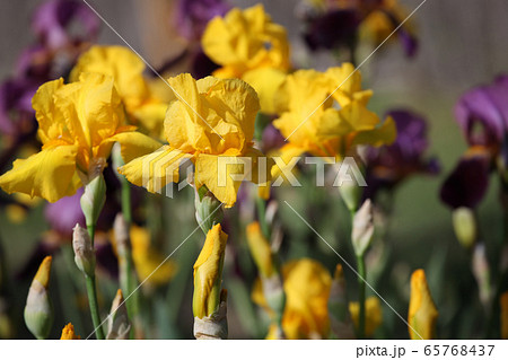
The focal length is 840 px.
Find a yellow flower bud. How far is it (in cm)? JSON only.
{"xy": [209, 273], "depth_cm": 51.2}
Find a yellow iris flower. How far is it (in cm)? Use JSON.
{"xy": [204, 138], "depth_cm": 52.8}
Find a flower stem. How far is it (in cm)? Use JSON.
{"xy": [94, 295], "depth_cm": 55.6}
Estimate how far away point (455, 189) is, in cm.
75.1
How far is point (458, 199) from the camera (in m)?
0.747
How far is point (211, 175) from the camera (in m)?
0.517
